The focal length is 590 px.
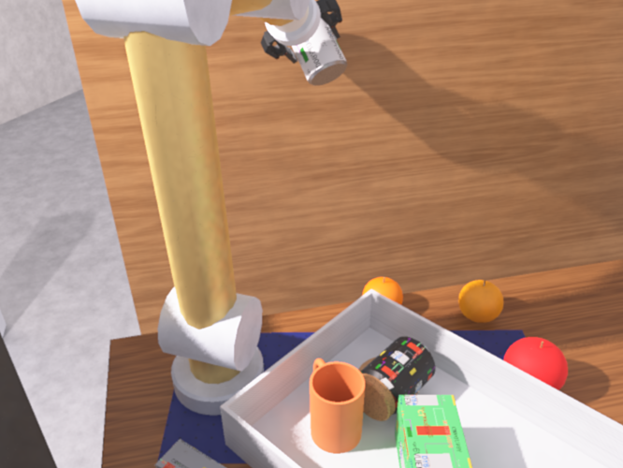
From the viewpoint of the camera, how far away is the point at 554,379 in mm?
784

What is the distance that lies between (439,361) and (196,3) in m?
0.592

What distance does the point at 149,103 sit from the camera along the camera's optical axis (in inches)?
22.45

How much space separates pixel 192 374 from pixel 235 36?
603 mm

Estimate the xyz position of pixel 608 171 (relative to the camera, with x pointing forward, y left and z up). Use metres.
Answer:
(1.444, -0.713, 0.149)

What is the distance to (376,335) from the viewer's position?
3.031ft

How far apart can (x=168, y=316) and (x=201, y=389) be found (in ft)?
0.379

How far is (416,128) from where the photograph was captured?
125.8 centimetres

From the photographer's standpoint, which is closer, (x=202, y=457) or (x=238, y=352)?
(x=202, y=457)

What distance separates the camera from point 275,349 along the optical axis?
2.967ft

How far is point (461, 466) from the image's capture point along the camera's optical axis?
25.53 inches

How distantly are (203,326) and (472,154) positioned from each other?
819mm

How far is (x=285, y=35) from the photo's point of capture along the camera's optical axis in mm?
896

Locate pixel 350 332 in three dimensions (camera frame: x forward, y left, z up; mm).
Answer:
(896, -58, -149)

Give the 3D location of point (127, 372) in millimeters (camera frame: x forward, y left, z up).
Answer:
(869, 271, -203)

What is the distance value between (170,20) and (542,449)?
66.2 cm

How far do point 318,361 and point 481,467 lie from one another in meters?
0.237

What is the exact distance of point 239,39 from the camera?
1072mm

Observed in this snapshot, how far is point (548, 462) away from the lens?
740mm
